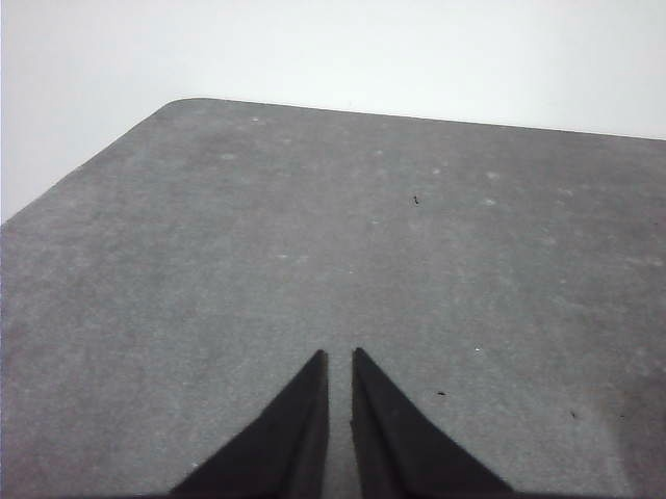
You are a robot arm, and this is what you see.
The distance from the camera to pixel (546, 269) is 38.5 centimetres.
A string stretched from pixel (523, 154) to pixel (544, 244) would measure 23.2 centimetres.
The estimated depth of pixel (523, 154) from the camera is 61.1 centimetres.
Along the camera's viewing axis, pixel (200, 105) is 68.8 centimetres out.
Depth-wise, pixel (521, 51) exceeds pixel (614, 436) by 39.9 centimetres.
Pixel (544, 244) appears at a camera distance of 41.9 centimetres.
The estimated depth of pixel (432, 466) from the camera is 7.2 centimetres.
